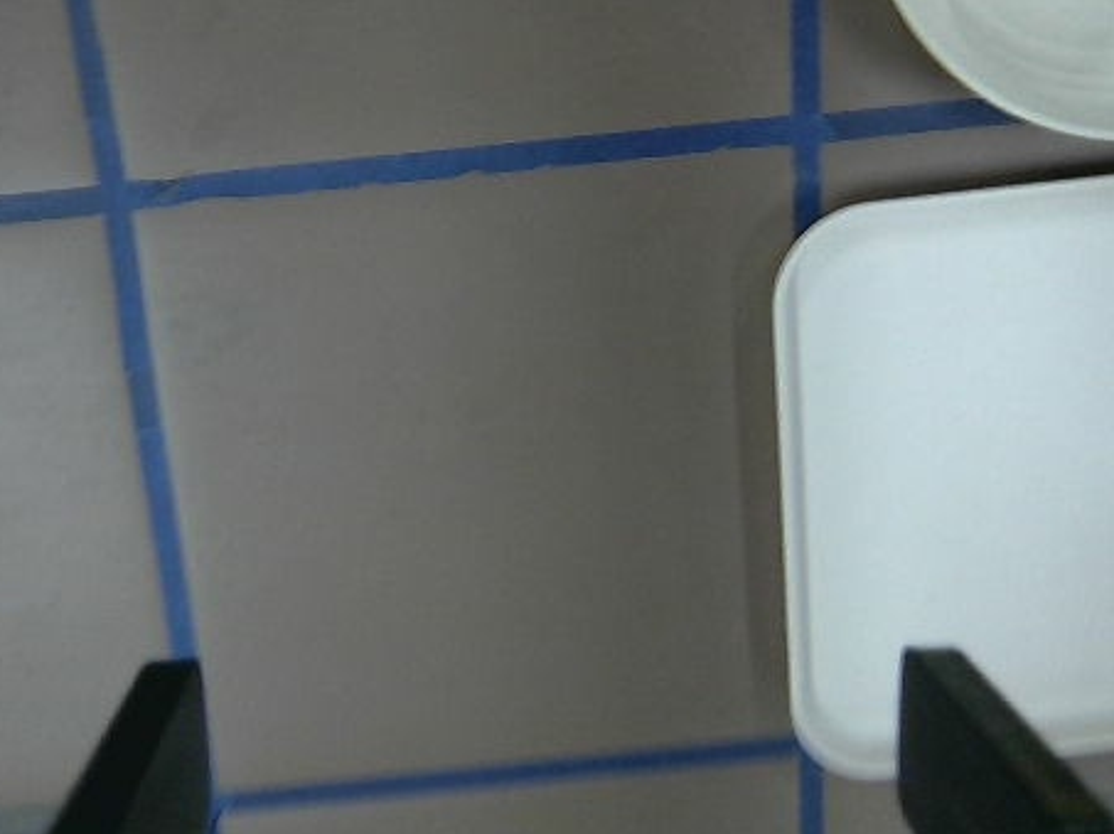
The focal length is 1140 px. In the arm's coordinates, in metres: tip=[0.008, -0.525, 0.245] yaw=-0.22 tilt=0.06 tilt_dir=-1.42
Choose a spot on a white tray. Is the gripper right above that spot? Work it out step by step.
White tray: pixel (1009, 365)
Where the gripper would land: (479, 312)
Error right in the picture ≈ 0.193 m
Error up in the picture ≈ -0.024 m
Picture right, in the arm's axes = (cos(yaw), sin(yaw)) = (cos(-0.22), sin(-0.22)) = (0.976, -0.218)
Picture up, in the arm's axes = (-sin(yaw), cos(yaw)) = (0.218, 0.976)
Move = error right × picture right + error up × picture up = 0.193 × (0.976, -0.218) + (-0.024) × (0.218, 0.976) = (0.183, -0.065) m
New position = tip + move = (0.008, -0.525) + (0.183, -0.065) = (0.191, -0.590) m
Distance to move = √(0.183² + (-0.065)²) = 0.194 m
Lined up (within 0.02 m)? 0.194 ≥ 0.02, so no
